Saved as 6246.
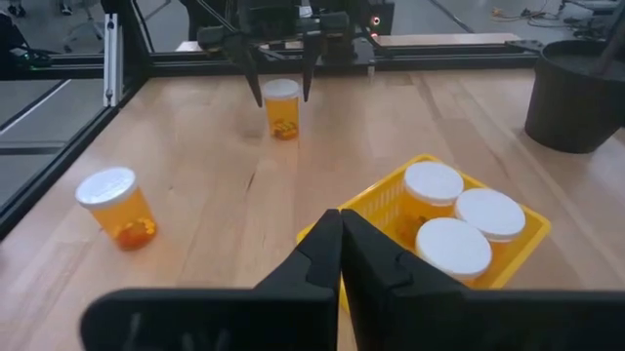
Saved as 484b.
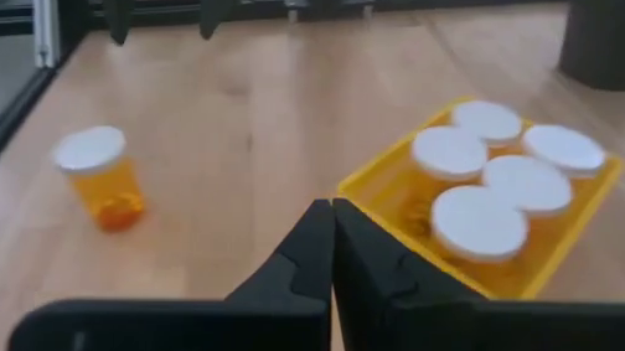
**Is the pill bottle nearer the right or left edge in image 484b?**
left

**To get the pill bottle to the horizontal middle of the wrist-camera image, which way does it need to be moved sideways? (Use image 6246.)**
right

